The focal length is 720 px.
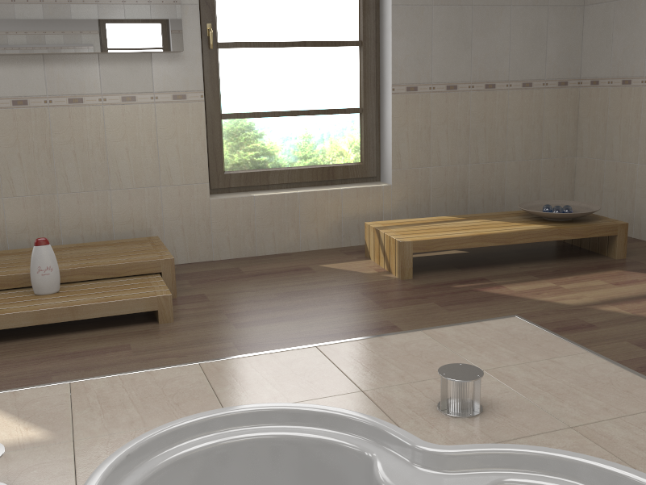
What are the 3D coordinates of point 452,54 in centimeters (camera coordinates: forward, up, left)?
(489, 127, -88)

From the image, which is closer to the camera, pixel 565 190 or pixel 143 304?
pixel 143 304

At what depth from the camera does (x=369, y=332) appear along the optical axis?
3.20 m

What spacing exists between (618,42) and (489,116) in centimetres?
96

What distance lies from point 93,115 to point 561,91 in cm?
328

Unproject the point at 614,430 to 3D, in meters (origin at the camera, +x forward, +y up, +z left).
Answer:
(2.27, -0.59, -0.91)

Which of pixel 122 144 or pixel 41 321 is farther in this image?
pixel 122 144

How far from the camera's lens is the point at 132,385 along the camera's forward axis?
105 inches

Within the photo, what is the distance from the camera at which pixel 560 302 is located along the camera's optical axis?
358 cm

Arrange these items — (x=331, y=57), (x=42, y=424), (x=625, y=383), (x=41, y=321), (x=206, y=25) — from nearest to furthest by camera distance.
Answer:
(x=42, y=424), (x=625, y=383), (x=41, y=321), (x=206, y=25), (x=331, y=57)

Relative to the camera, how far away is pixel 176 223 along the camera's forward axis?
4439 millimetres

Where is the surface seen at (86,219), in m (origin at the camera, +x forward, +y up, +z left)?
(4.24, 0.14, 1.42)

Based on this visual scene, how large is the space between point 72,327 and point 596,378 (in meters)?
2.29

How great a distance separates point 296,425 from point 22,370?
3.89 feet

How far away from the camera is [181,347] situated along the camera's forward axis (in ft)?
10.0

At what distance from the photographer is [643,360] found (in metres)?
2.83

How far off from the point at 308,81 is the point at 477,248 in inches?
61.9

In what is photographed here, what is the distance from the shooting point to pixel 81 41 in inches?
156

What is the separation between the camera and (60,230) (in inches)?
165

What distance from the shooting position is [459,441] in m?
2.21

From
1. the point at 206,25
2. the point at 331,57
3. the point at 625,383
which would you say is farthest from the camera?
the point at 331,57

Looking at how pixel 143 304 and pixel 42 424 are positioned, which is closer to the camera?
pixel 42 424

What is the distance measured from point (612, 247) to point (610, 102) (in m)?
1.19
